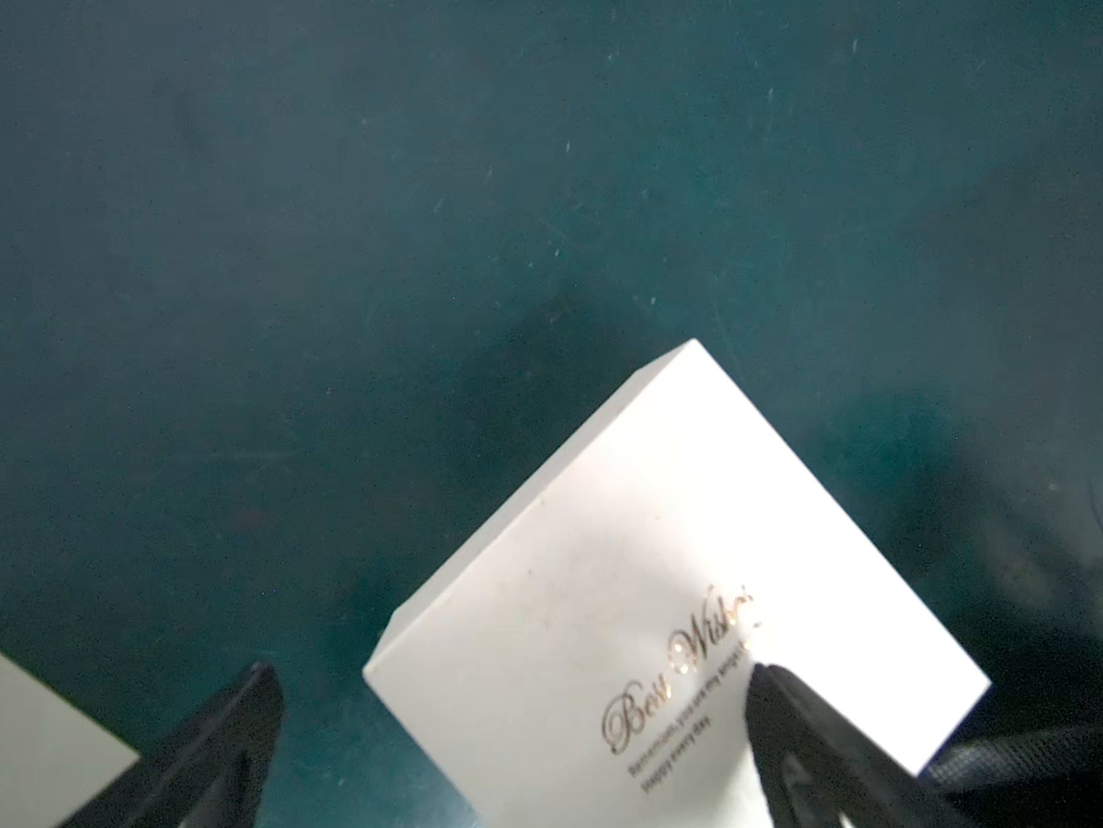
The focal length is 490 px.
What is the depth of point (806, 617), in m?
0.094
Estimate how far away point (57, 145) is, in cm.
12.7
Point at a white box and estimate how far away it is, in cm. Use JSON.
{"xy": [675, 532], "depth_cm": 9.4}
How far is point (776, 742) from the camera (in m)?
0.087
